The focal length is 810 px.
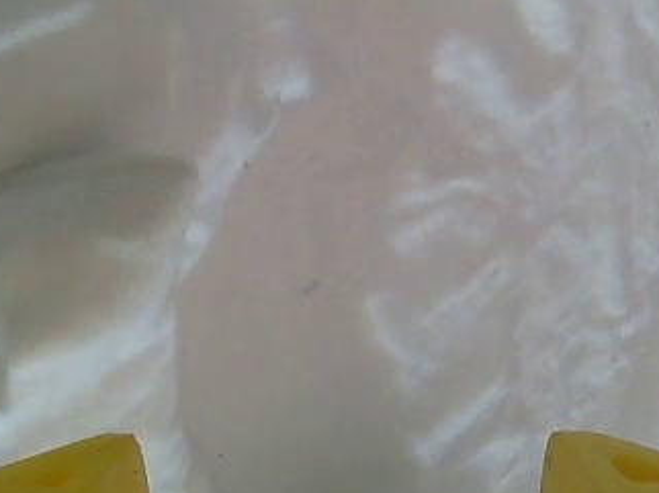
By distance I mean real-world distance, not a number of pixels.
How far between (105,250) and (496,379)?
0.660 ft

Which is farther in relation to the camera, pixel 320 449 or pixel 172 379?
pixel 320 449

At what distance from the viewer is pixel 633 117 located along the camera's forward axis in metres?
0.319

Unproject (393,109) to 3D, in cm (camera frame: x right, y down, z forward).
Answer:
(1.7, -3.7, 21.6)

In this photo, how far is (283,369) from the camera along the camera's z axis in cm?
23.0

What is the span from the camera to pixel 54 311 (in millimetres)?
168

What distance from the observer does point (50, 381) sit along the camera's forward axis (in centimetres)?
17.5

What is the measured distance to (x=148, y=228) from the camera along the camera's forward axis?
0.176 meters

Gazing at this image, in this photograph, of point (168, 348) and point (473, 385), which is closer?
point (168, 348)

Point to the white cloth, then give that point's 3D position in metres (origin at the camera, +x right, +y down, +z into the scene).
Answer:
(455,197), at (0.040, -0.016, 0.254)

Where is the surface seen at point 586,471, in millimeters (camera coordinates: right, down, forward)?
(25, 22, 81)

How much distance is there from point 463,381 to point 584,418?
139 millimetres

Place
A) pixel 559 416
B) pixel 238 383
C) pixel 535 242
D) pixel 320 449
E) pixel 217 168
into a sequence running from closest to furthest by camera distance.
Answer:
pixel 217 168 → pixel 238 383 → pixel 320 449 → pixel 535 242 → pixel 559 416

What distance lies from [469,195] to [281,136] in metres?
0.089

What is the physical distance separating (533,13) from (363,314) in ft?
0.346

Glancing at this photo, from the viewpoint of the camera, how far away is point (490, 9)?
8.91 inches

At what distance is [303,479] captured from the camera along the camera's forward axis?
260 millimetres

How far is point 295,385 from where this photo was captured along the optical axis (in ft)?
0.779
